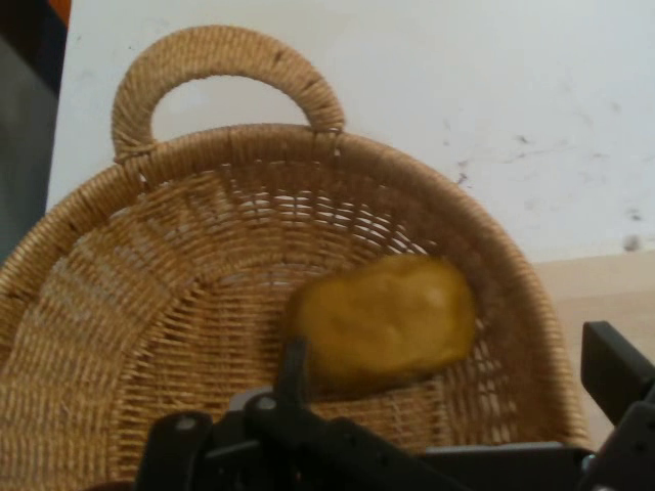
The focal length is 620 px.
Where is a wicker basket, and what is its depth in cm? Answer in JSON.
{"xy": [144, 294], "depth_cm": 34.0}
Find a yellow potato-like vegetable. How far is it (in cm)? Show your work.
Location: (385, 322)
Edge pixels: (362, 267), (401, 382)
Span in the image = sqrt((401 - 362)^2 + (382 - 267)^2) = 121 px
True span ≈ 5.4 cm
Distance from the camera = focal length * true span / span in the image = 620 * 5.4 / 121 = 27.7 cm
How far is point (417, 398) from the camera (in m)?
0.307
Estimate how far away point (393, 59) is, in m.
0.409
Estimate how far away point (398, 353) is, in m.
0.269
